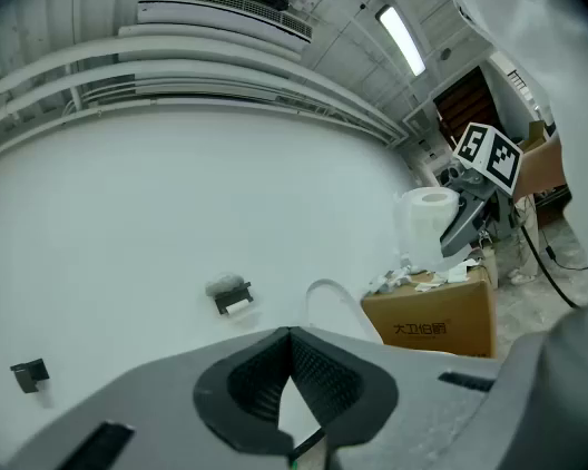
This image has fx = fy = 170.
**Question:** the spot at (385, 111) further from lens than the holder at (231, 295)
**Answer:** yes

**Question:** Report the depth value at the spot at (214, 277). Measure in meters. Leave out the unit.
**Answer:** 0.733

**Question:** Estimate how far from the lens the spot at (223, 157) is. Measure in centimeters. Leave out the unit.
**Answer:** 99.5

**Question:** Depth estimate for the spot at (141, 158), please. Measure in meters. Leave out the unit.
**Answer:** 0.706

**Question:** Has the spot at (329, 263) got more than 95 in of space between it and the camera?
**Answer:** no

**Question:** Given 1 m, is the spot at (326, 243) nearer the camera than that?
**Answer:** no

